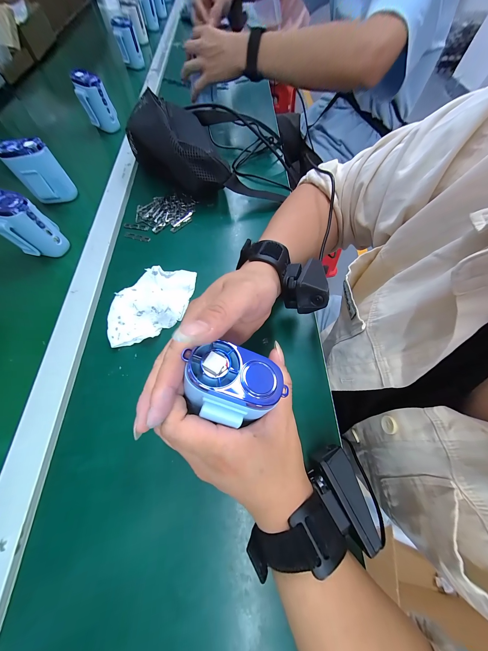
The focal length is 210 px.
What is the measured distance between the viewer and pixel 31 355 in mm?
764

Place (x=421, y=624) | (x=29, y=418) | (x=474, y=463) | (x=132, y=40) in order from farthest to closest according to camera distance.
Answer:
(x=132, y=40) → (x=29, y=418) → (x=421, y=624) → (x=474, y=463)

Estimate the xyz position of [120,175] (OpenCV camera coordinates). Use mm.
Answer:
(-235, -286, 408)

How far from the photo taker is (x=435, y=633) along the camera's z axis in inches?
6.03

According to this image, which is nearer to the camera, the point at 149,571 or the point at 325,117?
the point at 149,571

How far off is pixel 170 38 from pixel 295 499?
51.39 inches

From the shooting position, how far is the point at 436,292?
0.159 metres

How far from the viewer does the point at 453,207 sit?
0.523ft

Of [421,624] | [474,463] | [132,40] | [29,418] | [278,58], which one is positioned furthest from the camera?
[132,40]

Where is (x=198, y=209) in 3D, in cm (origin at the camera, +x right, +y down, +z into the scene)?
(-8.0, -20.2, 37.4)

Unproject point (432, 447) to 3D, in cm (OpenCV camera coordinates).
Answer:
(14.2, 9.2, 16.1)

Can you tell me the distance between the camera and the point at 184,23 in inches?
30.98

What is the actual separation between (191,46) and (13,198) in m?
0.454

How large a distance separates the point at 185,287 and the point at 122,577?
29.0 centimetres

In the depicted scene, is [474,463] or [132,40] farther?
[132,40]

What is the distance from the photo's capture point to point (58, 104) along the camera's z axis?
0.746m

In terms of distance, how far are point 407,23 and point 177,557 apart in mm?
741

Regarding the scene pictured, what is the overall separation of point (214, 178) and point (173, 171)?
0.081 metres

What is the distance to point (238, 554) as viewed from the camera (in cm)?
18.4

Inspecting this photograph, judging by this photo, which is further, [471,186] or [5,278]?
[5,278]

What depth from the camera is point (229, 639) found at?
0.165 m

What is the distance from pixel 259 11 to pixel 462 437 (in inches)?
46.67

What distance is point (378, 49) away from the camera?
1.062 ft
